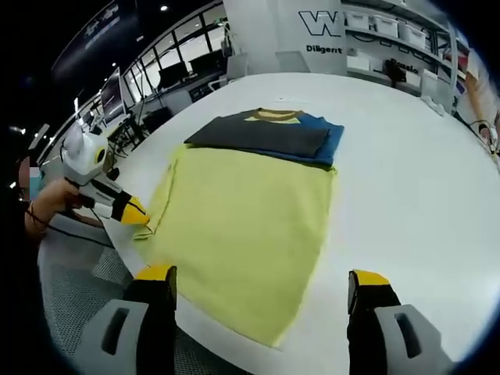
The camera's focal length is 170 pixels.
- Camera-to-folded dark garment at (265, 134) range (inches)?
- 12.4 in
- please estimate depth for pixel (237, 61)
Give it in inches.
- 64.7 in
- Of the two, pixel (207, 186) and pixel (296, 304), which is closest to the camera?
- Pixel (296, 304)
